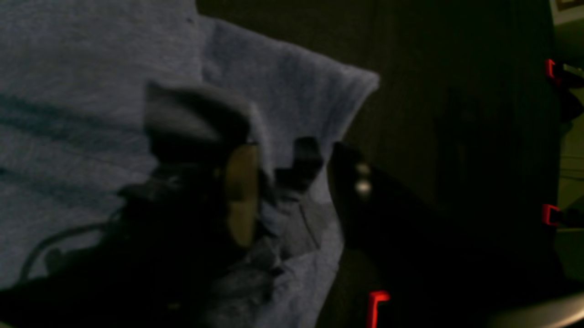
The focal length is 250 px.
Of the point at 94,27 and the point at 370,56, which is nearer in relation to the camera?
the point at 94,27

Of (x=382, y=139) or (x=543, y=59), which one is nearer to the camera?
(x=382, y=139)

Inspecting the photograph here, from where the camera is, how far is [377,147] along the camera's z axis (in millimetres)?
211

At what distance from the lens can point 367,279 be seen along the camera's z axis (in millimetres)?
210

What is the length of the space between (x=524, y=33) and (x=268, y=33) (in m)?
0.372

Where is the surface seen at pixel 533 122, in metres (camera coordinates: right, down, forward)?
(0.334, -0.058, 0.342)

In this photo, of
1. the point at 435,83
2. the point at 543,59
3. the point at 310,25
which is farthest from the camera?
the point at 543,59

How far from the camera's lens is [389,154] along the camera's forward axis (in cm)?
21.8

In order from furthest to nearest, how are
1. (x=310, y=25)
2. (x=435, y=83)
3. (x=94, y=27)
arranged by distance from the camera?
(x=435, y=83) > (x=310, y=25) > (x=94, y=27)

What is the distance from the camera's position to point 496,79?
0.971 ft

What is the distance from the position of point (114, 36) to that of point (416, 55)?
0.762ft

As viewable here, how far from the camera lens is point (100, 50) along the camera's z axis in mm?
107

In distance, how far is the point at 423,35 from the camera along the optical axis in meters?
0.235

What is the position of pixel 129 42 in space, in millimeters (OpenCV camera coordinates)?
(-74, -55, 112)

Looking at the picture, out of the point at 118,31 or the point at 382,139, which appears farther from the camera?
the point at 382,139

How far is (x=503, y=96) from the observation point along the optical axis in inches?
12.01

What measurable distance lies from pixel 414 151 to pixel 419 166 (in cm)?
1.7

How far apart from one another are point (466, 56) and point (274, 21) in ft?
0.736

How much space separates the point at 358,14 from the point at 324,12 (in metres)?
0.035

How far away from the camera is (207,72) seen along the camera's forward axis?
0.433ft

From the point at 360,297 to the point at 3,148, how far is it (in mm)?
232

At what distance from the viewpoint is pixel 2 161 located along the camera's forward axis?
3.65 inches

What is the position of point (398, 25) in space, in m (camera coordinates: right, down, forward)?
(0.094, -0.124, 0.221)
